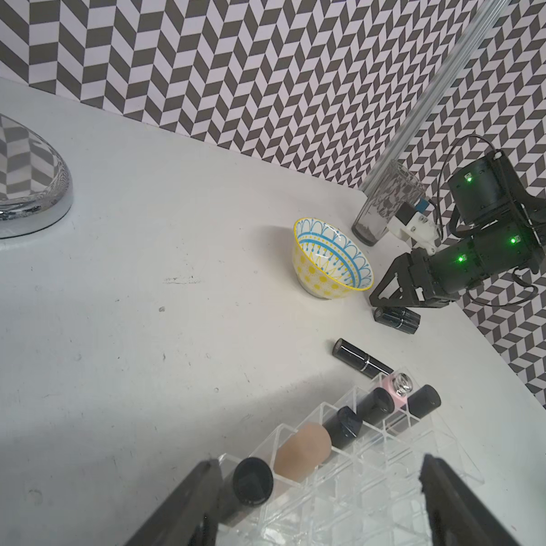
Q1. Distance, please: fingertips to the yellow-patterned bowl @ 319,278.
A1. 27.6 centimeters

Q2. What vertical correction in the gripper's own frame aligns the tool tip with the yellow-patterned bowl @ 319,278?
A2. 6.1 centimeters down

